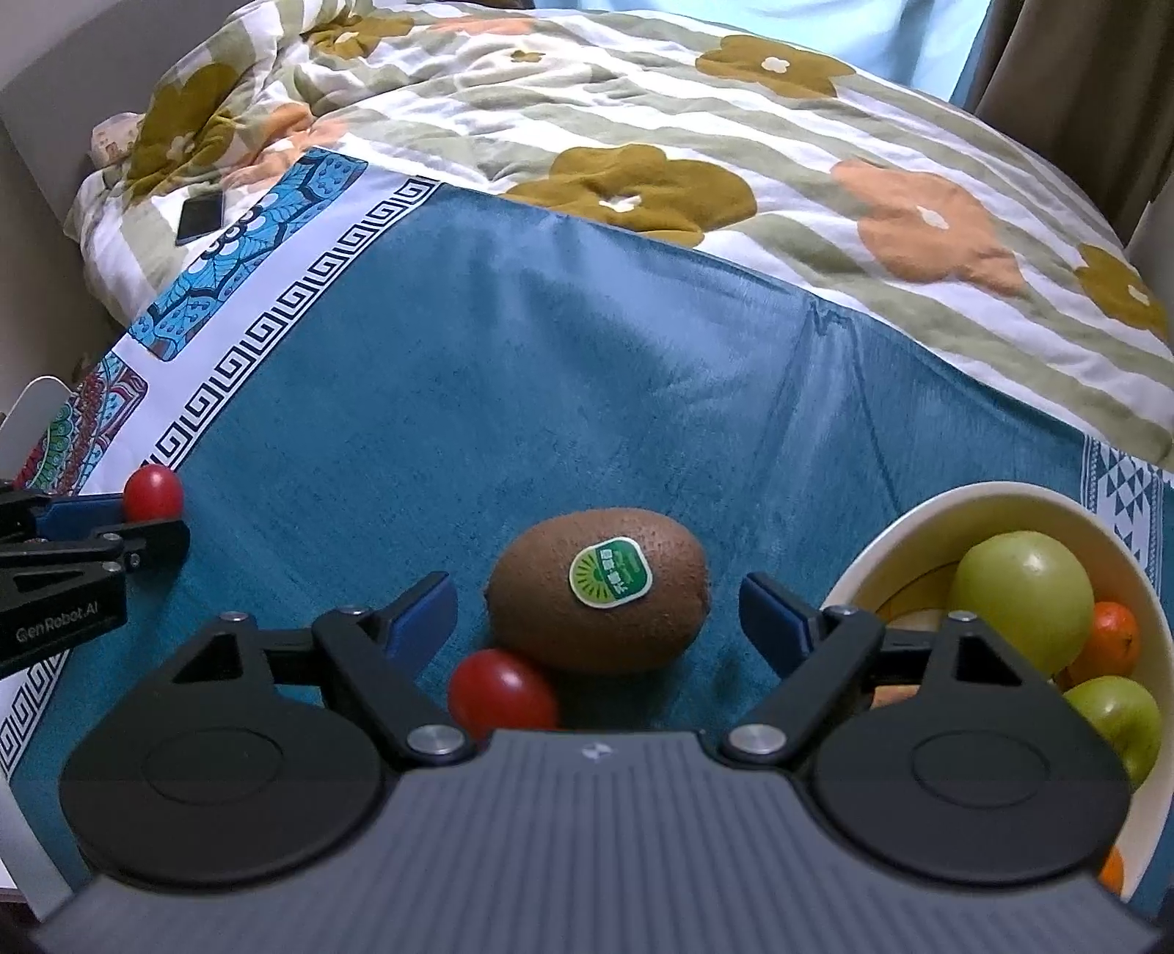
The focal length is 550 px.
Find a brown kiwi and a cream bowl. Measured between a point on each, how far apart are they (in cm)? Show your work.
Brown kiwi: at (599, 591), depth: about 14.1 cm
Cream bowl: at (918, 514), depth: about 15.1 cm
Difference across the image: about 10.3 cm
Depth difference = 15.1 - 14.1 = 1.0 cm
Straight-line distance = sqrt(difference across the image^2 + depth difference^2) = sqrt(10.3^2 + 1.0^2) = 10.3 cm
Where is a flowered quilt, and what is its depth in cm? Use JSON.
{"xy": [734, 147], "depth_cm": 62.4}
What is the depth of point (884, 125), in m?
0.684
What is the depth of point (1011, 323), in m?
0.493
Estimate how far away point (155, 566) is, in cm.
17.8
